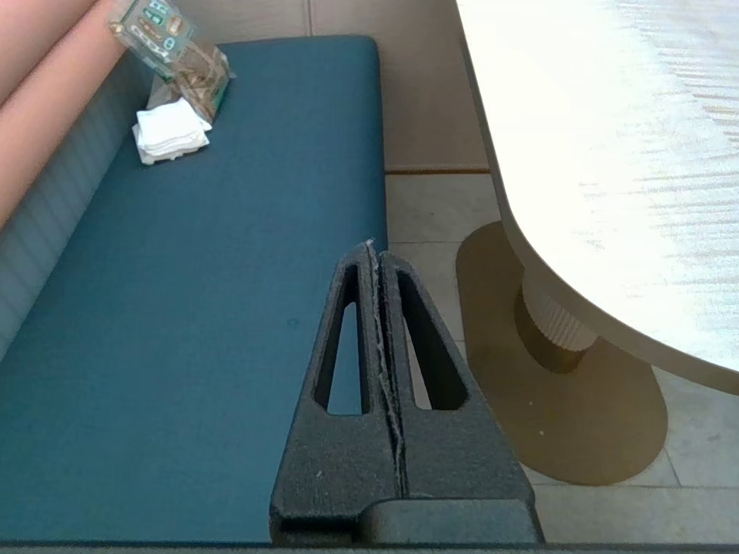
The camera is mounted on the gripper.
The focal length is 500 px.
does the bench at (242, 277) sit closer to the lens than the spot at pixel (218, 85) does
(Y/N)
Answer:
Y
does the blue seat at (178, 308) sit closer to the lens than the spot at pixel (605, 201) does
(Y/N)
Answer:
N
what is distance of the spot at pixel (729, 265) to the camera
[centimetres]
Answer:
34.0 cm
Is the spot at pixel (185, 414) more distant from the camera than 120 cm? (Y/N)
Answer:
N
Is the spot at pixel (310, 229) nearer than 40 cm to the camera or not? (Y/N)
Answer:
N
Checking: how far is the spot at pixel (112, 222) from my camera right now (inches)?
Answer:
32.2 in
